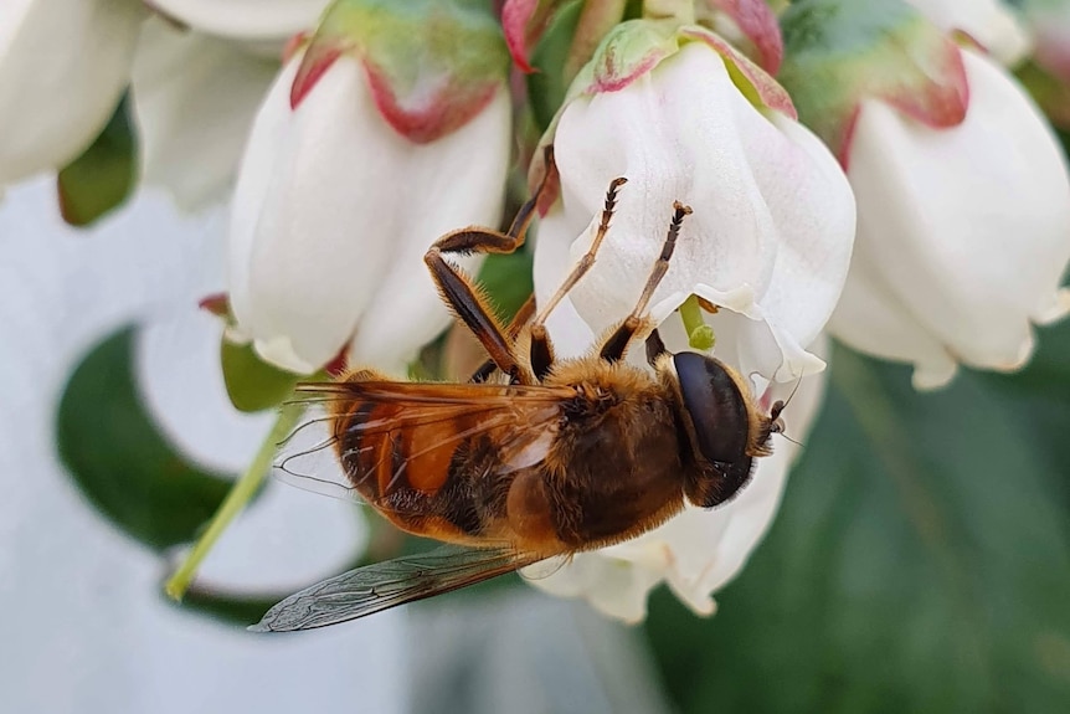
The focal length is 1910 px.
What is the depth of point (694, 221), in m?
0.050
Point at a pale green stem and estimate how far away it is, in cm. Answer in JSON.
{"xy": [233, 499], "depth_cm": 6.0}
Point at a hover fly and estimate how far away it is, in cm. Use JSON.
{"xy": [529, 440], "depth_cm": 5.7}
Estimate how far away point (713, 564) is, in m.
0.059
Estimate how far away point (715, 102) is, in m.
0.051
